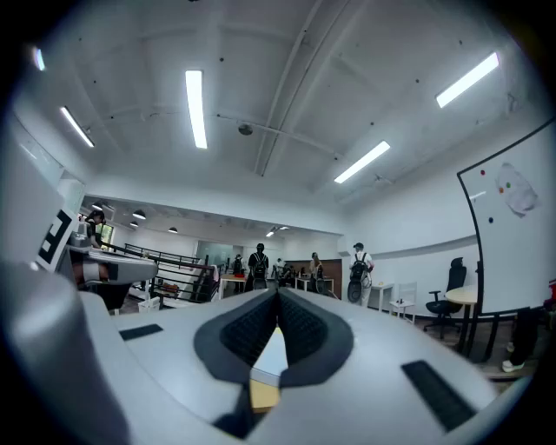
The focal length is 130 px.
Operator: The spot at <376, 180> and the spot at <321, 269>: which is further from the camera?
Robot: The spot at <321, 269>
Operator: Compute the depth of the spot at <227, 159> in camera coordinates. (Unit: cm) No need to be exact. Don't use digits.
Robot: Three hundred nineteen centimetres
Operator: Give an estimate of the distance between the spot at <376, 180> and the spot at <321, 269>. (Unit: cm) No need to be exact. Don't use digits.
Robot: Two hundred ninety-three centimetres
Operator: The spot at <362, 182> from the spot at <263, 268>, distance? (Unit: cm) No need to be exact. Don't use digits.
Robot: Three hundred fifty-eight centimetres
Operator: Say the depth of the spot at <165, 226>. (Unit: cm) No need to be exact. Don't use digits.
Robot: Five hundred seventy-four centimetres
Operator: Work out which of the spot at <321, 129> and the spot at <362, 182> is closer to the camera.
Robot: The spot at <321, 129>
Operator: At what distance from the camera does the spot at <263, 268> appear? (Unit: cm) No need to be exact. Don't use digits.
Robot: Three hundred seven centimetres
